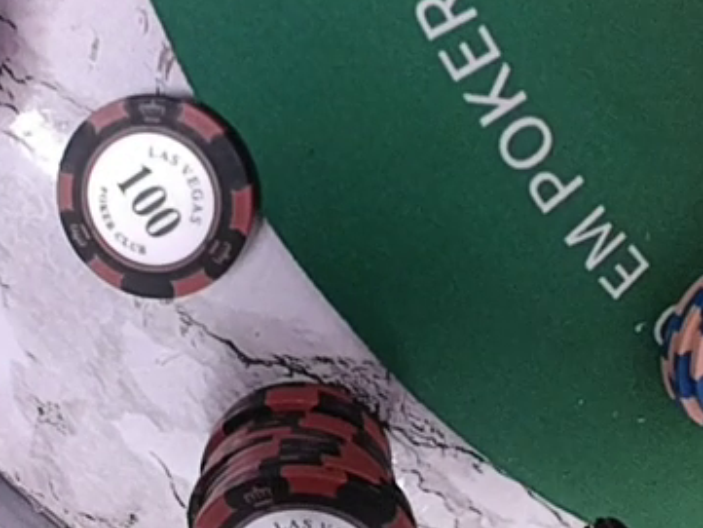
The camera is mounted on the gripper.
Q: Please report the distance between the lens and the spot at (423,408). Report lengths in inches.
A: 5.5 inches
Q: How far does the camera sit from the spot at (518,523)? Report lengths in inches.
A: 5.9 inches
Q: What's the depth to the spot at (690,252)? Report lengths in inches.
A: 5.1 inches
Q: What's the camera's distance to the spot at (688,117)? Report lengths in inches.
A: 4.8 inches
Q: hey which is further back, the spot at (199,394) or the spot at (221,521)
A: the spot at (199,394)
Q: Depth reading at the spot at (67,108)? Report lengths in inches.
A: 4.8 inches
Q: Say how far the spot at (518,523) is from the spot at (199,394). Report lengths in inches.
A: 3.2 inches
